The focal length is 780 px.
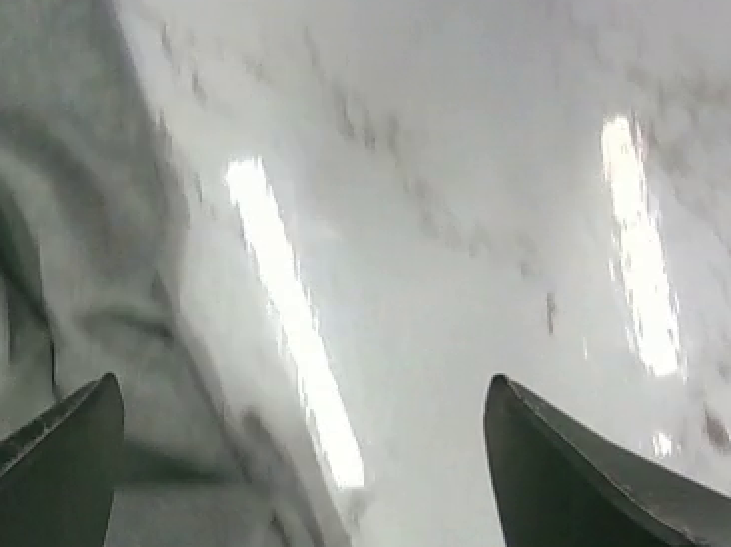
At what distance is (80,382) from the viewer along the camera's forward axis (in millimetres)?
239

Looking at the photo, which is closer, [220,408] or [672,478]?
[672,478]

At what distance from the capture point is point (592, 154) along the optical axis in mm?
193

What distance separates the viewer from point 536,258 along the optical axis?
205mm

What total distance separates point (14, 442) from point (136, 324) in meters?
0.124

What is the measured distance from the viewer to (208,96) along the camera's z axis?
202 millimetres

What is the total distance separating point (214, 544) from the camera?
0.812 feet

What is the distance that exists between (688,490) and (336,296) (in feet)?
0.437

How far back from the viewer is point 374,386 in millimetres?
225

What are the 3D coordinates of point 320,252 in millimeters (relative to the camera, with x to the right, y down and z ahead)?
(-12, -6, 213)

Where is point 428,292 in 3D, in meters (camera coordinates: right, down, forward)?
(0.017, 0.005, 0.212)

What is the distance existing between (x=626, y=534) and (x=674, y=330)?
133 millimetres

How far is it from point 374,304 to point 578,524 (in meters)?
0.122

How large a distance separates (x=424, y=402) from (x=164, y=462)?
85 mm

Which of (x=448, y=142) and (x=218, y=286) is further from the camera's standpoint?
(x=218, y=286)

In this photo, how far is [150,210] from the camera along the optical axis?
0.708ft

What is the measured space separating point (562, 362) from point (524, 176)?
0.052 meters

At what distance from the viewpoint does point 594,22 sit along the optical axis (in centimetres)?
18.3

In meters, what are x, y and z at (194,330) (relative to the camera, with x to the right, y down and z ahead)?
(-0.050, 0.017, 0.227)

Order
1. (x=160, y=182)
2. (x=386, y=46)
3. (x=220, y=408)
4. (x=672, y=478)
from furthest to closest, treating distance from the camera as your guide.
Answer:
(x=220, y=408) > (x=160, y=182) > (x=386, y=46) > (x=672, y=478)

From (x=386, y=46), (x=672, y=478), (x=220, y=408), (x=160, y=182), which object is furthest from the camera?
(x=220, y=408)

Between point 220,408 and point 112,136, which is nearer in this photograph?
point 112,136

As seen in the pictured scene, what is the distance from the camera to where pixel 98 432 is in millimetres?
129
